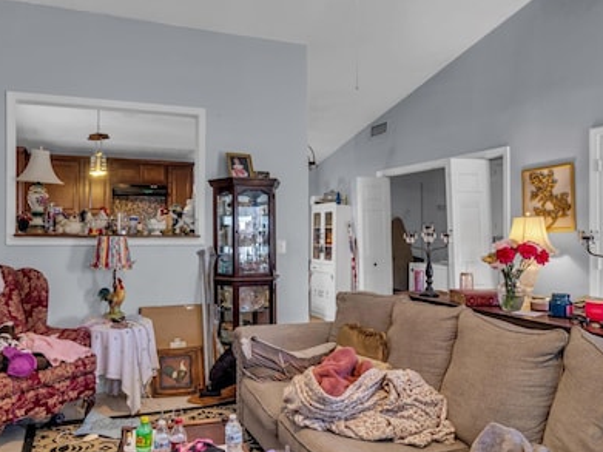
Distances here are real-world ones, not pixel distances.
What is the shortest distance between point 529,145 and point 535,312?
2385 millimetres

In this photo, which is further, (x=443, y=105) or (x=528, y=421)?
(x=443, y=105)

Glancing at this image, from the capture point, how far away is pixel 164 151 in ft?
22.4

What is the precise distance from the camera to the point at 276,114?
4.46 meters

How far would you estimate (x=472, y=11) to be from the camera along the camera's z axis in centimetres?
468

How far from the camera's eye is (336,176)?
7459mm

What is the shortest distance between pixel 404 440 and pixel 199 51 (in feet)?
11.3

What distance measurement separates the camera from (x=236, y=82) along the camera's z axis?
14.0ft

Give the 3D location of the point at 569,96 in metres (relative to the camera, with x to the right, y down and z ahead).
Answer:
(2.26, -1.11, 4.42)

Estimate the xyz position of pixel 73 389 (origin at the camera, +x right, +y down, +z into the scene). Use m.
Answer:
(-1.42, 1.02, 2.82)

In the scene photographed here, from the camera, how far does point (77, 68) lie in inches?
143

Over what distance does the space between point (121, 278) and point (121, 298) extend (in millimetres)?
263

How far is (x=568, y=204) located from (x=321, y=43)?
2608 millimetres

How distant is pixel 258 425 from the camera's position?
2.59 meters

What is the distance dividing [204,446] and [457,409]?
1.07 m

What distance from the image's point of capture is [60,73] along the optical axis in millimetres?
3575

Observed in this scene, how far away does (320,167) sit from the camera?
26.1 ft

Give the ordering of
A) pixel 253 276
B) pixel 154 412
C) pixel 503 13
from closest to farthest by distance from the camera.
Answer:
pixel 154 412, pixel 253 276, pixel 503 13

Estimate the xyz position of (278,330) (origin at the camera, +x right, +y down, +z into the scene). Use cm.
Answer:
(-16, 67, 309)

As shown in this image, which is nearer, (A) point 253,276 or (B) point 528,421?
(B) point 528,421

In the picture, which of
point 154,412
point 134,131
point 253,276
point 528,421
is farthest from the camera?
point 134,131

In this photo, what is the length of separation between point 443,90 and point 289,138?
212 centimetres

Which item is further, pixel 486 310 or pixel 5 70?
pixel 5 70
